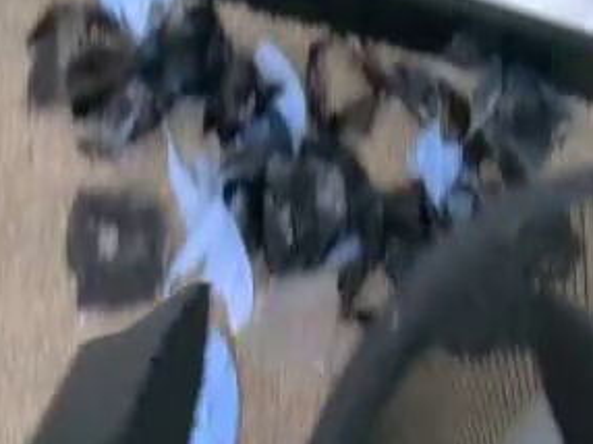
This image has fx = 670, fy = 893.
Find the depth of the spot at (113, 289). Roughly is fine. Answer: 406 mm, roughly.
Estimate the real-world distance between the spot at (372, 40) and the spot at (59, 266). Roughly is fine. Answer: I'd say 250 mm.
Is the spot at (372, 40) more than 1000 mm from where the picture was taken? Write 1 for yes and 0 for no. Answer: 0
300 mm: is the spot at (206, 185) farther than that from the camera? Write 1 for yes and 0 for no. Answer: 1
